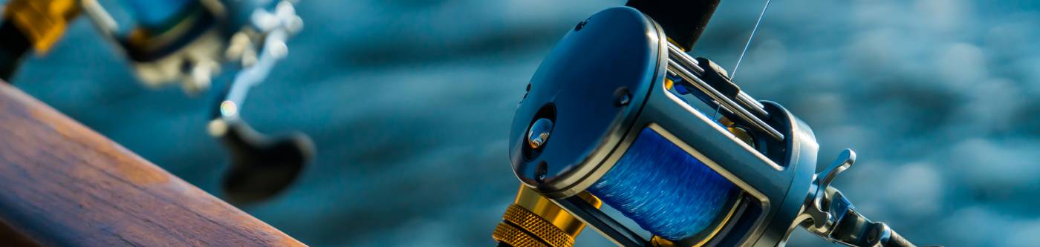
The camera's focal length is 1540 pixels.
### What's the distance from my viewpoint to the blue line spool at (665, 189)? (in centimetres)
55.2 cm

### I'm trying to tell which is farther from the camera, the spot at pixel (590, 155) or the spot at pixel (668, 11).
The spot at pixel (668, 11)

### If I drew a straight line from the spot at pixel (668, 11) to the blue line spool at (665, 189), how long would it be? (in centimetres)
7.9 cm

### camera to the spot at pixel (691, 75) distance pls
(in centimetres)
55.1 cm

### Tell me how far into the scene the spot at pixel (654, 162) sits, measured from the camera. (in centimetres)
53.8 cm

